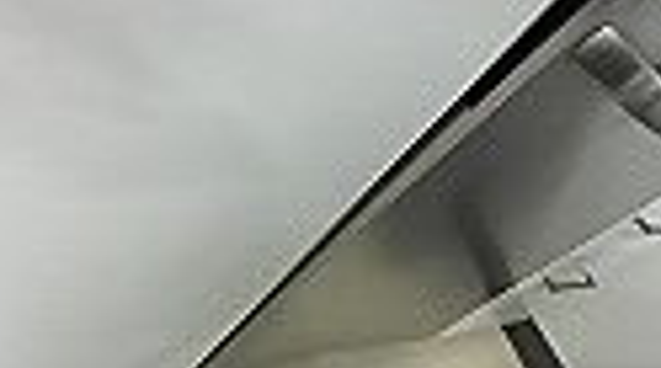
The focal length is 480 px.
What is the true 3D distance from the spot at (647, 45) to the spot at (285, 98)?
28.1 centimeters
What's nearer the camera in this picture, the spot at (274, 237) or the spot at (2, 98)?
The spot at (2, 98)
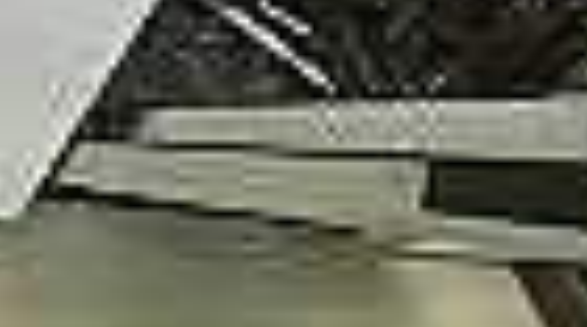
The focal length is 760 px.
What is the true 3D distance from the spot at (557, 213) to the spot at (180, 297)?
82.3 centimeters
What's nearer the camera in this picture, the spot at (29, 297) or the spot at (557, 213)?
The spot at (557, 213)
